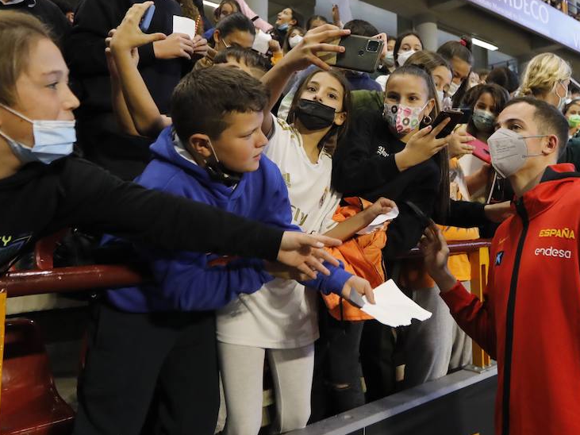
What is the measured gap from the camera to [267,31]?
3432 millimetres

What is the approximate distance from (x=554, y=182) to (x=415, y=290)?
83 centimetres

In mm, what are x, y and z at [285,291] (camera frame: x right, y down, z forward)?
(-11, 236, 1704)

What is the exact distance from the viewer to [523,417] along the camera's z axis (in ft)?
4.82

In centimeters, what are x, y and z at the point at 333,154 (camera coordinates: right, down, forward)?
(17, -24, 200)

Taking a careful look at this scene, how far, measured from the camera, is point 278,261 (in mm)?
1380

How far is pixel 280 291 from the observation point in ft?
5.56

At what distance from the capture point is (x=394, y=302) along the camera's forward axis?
4.72 feet

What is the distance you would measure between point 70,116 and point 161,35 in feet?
2.49

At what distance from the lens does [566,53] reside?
15664 millimetres

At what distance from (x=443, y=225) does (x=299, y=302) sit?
88cm

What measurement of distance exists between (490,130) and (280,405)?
1994 mm

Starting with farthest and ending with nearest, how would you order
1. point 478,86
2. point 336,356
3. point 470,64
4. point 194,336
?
point 470,64
point 478,86
point 336,356
point 194,336

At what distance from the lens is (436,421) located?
1887 mm

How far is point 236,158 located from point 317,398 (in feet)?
3.58

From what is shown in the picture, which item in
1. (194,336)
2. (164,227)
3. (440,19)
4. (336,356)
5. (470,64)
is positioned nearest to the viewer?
(164,227)

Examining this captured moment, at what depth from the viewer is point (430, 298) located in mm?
2194

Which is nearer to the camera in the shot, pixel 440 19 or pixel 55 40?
pixel 55 40

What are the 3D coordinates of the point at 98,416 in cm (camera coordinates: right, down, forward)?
(-46, 49, 135)

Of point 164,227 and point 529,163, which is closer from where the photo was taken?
point 164,227

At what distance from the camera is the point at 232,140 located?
145cm

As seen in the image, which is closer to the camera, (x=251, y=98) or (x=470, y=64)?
(x=251, y=98)

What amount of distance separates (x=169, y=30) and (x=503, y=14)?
11.9 meters
